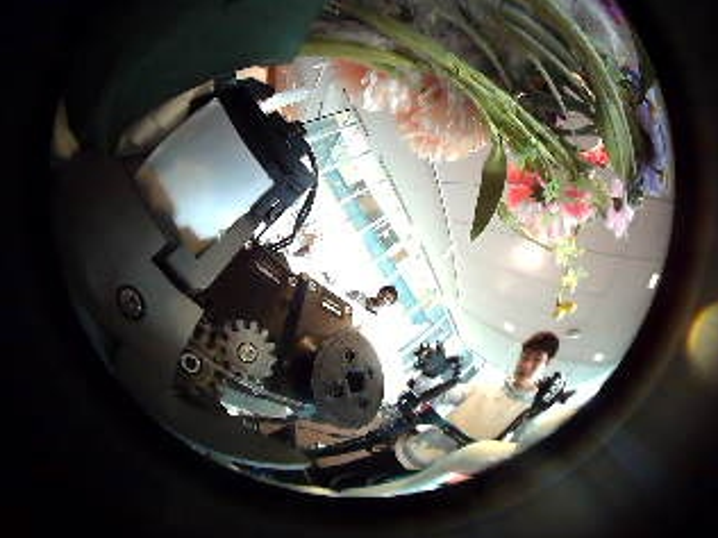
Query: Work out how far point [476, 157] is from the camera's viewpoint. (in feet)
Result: The camera is 3.9 feet from point [476, 157].
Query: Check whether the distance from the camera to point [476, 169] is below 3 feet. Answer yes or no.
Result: no
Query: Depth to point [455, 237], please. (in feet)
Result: Approximately 7.6 feet.
